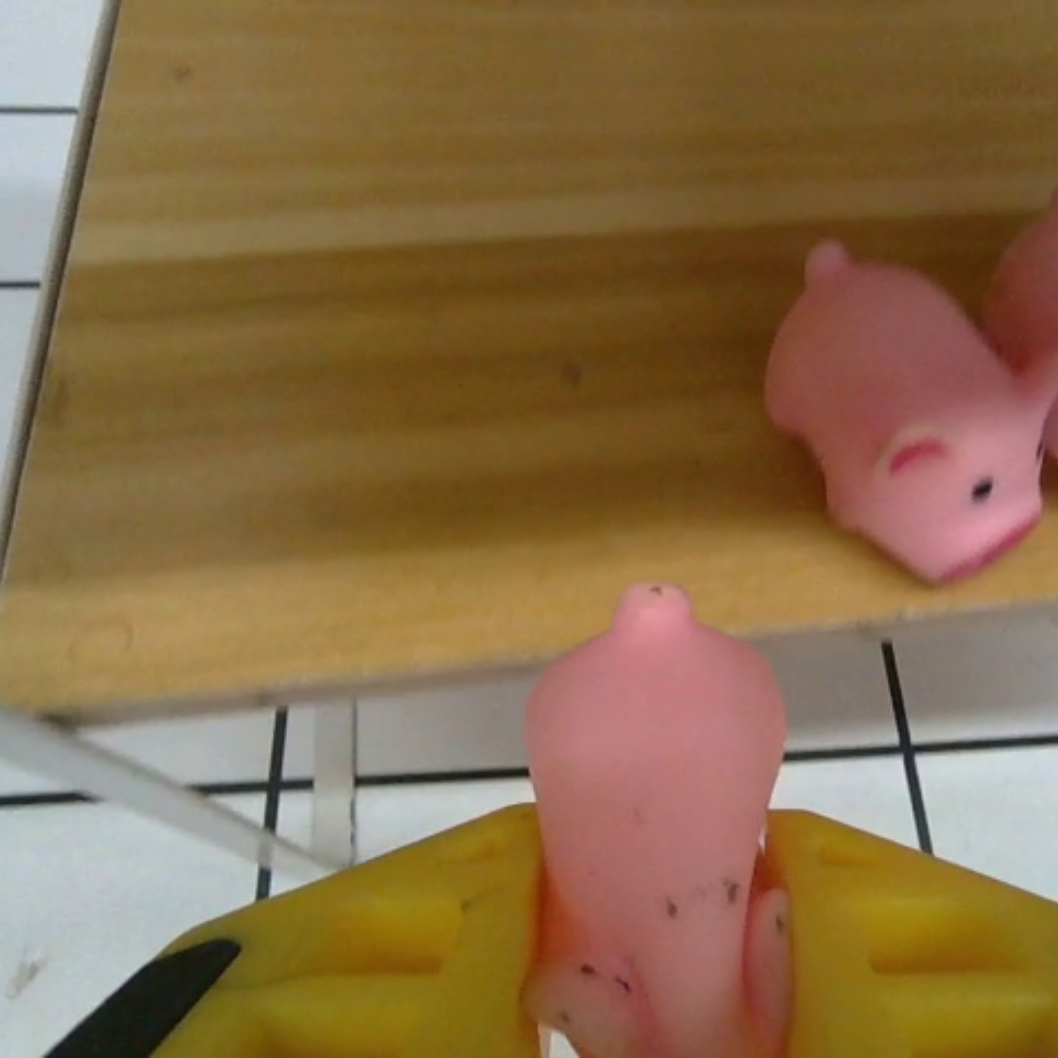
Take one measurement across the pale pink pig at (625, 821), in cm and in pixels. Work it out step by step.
Physical size ≈ 2.2 cm
Edges: (541, 822), (766, 820)
Size in pixels = √((766 - 541)² + (822 - 820)²) = 225 px
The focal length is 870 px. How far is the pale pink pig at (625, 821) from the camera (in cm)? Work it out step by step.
Depth = focal length · physical size / size in pixels = 870 · 2.2 / 225 = 8.5 cm
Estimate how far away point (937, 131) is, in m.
0.175
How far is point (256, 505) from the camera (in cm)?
13.0
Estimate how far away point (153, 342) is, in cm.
14.1
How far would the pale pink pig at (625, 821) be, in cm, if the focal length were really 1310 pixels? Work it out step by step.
Depth = focal length · physical size / size in pixels = 1310 · 2.2 / 225 = 12.8 cm
